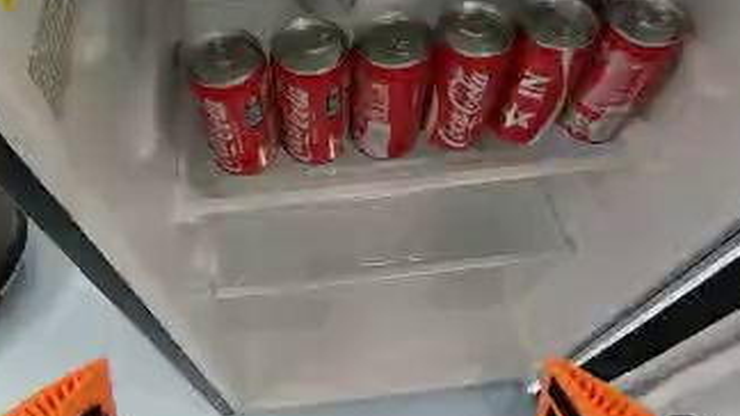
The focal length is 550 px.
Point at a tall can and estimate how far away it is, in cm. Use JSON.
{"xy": [307, 49], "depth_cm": 37.3}
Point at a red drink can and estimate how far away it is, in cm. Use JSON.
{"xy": [393, 49], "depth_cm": 37.0}
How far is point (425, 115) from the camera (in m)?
0.430
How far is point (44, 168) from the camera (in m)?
0.247
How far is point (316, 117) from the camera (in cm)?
39.9
